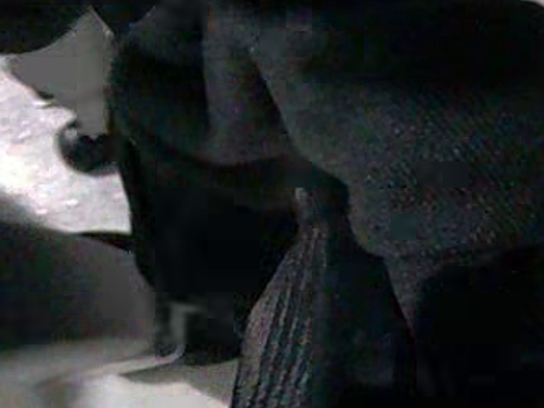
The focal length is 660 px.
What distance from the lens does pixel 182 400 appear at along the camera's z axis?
72.2 cm

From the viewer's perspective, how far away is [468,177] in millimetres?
58

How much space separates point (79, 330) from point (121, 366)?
8.3 centimetres

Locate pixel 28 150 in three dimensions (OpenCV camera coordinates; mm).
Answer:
(-276, -63, 799)

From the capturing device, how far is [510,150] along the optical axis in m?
0.057

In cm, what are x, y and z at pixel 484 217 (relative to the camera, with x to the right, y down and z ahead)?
(1.9, 0.1, 5.9)

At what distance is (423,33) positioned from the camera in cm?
5.8

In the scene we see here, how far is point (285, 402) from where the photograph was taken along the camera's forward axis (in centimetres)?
6.1

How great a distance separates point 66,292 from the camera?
13.47 inches

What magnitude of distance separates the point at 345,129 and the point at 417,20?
0.012 meters

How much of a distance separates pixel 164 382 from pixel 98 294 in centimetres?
38.7

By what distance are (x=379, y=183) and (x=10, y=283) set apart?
0.279 m

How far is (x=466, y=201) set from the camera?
59mm

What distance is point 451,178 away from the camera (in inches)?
2.30

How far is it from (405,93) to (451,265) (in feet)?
0.055

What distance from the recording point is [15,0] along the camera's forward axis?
0.465m

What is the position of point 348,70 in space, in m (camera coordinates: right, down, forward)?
(0.007, -0.012, 0.060)
